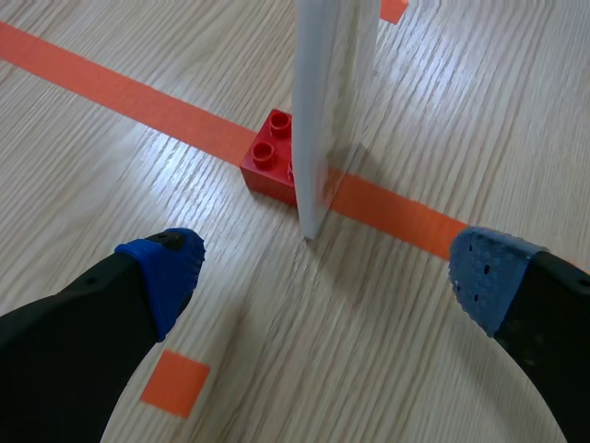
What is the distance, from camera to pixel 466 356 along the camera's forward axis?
13.9 centimetres

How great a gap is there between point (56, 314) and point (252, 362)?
86mm

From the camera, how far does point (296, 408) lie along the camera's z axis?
0.134 meters

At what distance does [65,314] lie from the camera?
2.68 inches

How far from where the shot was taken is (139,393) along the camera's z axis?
0.136 metres

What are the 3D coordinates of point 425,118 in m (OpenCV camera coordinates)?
(0.061, -0.053, 0.174)

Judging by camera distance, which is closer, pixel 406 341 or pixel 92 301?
pixel 92 301

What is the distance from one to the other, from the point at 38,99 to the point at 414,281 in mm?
200

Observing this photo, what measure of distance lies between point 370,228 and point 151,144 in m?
0.109

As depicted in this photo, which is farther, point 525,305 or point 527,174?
point 527,174

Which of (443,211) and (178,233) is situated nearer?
(178,233)

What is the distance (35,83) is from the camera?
183mm

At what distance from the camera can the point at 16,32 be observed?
0.193m

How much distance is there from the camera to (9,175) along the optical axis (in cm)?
16.6

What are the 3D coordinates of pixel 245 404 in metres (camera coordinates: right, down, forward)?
(-0.020, 0.066, 0.134)

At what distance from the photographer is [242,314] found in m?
0.145

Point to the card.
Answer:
(327, 102)

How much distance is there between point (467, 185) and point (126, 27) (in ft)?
0.638
